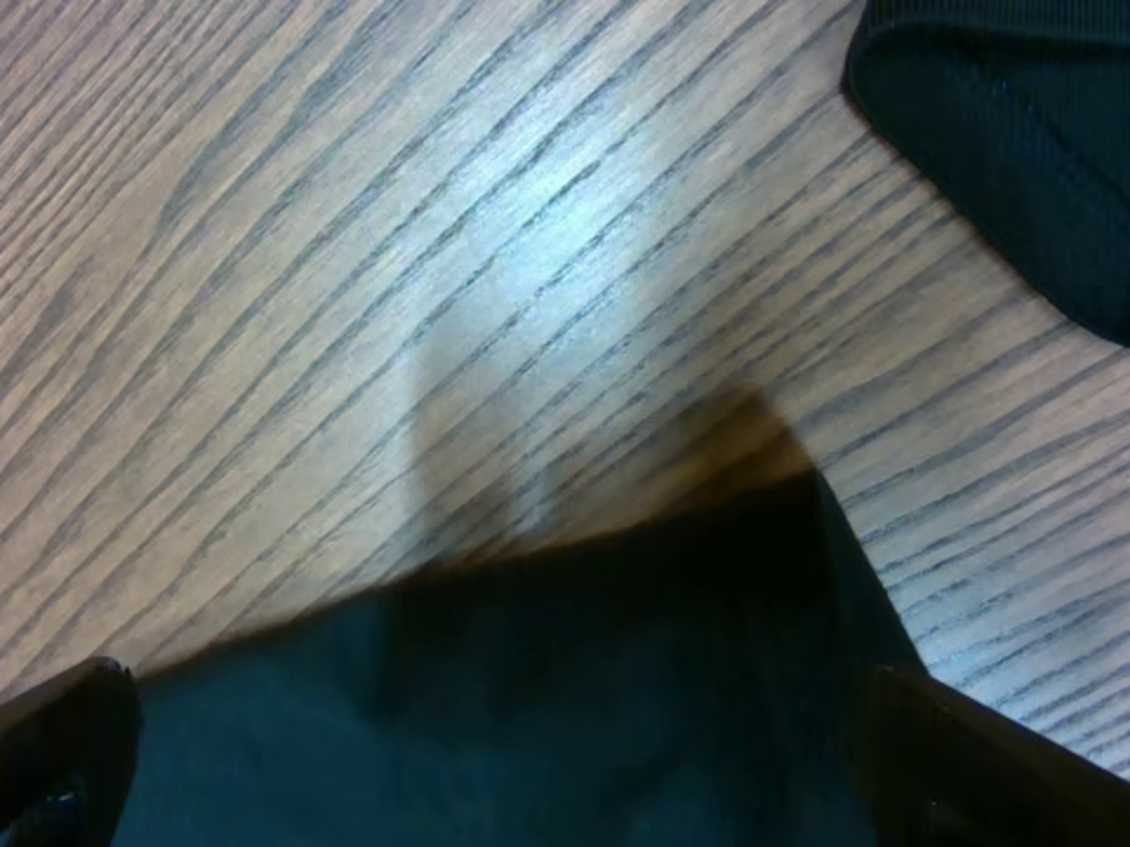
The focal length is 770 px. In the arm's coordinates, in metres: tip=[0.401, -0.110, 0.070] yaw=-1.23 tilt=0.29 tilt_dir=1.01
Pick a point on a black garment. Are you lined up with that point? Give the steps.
Black garment: pixel (585, 695)
Where the gripper would land: (557, 509)
Offset right in the image ≈ 0.008 m
Offset up in the image ≈ -0.043 m
Image right, in the arm's axes = (cos(yaw), sin(yaw)) = (cos(-1.23), sin(-1.23)) = (0.334, -0.942)
Image up, in the arm's axes = (-sin(yaw), cos(yaw)) = (0.942, 0.334)
Move = offset right × image right + offset up × image up = 0.008 × (0.334, -0.942) + (-0.043) × (0.942, 0.334) = (-0.038, -0.022) m
Goal = tip + move = (0.401, -0.110) + (-0.038, -0.022) = (0.363, -0.132) m
Length of the move = √((-0.038)² + (-0.022)²) = 0.044 m
Lined up (within 0.02 m)? 0.044 ≥ 0.02, so no
